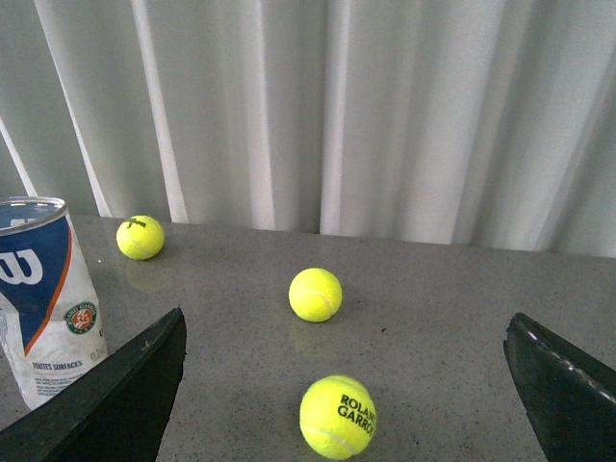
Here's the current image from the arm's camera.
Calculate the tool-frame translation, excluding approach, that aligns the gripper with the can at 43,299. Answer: left by 20.3 centimetres; down by 11.1 centimetres
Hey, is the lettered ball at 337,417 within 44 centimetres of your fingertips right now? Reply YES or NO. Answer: YES
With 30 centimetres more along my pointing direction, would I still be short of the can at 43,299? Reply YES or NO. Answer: NO
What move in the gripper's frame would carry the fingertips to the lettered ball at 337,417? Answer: right by 1.5 centimetres; down by 20.7 centimetres; forward by 11.4 centimetres
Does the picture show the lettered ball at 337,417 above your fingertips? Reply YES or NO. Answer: NO
